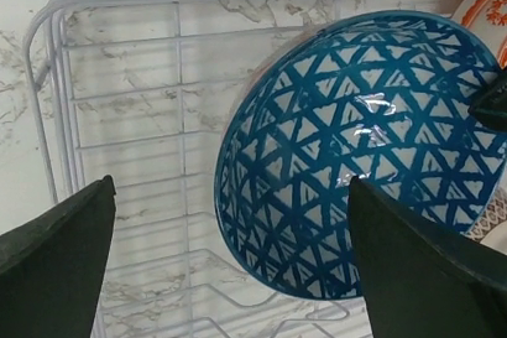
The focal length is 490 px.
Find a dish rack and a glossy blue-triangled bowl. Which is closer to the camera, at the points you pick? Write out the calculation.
Dish rack: pixel (136, 72), depth ~ 29.7 cm
Glossy blue-triangled bowl: pixel (367, 100), depth ~ 20.7 cm
Comparison: 20.7 < 29.7
Closer to the camera: glossy blue-triangled bowl
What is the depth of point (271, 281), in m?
0.185
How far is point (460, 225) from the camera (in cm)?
19.9
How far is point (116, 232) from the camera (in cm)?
33.2
